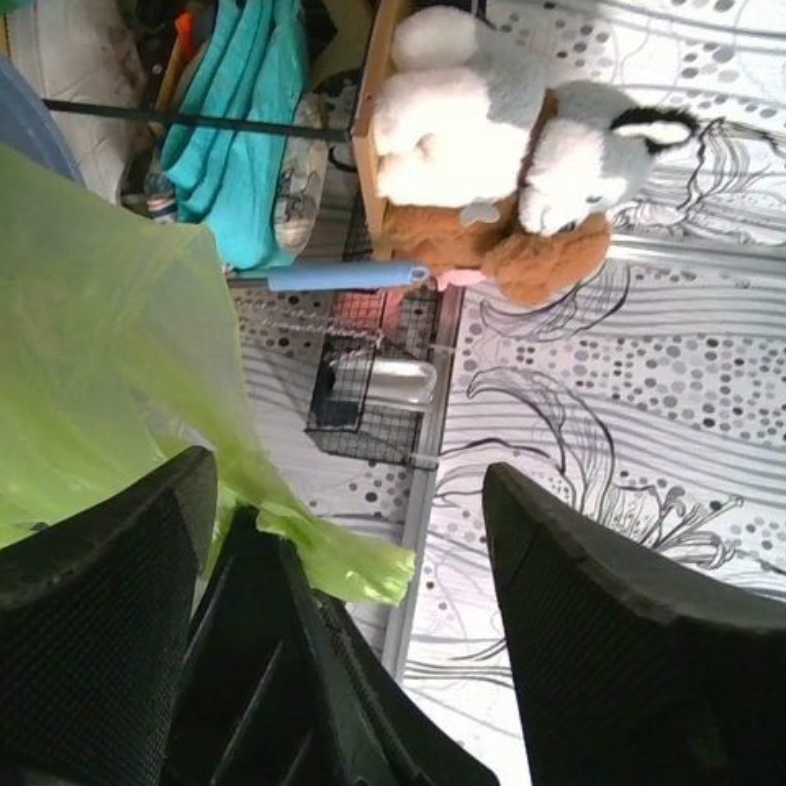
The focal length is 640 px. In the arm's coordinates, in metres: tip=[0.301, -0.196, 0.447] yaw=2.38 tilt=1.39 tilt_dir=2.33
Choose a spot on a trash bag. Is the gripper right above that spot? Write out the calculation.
Trash bag: pixel (18, 320)
Going straight down, the gripper lands at: (71, 416)
Offset right in the image: about 0.025 m (as if seen from straight overhead; perspective puts the point's pixel left of the landing spot)
Offset up in the image: about 0.001 m
Image right, in the arm's axes = (cos(yaw), sin(yaw)) = (cos(2.38), sin(2.38)) = (-0.724, 0.690)
Image up, in the arm's axes = (-sin(yaw), cos(yaw)) = (-0.690, -0.724)
Move = offset right * image right + offset up * image up = 0.025 * (-0.724, 0.690) + 0.001 * (-0.690, -0.724) = (-0.019, 0.017) m
New position = tip + move = (0.301, -0.196) + (-0.019, 0.017) = (0.282, -0.179) m
Length of the move = sqrt((-0.019)^2 + 0.017^2) = 0.025 m
Lined up (within 0.02 m)? 0.025 >= 0.02, so no
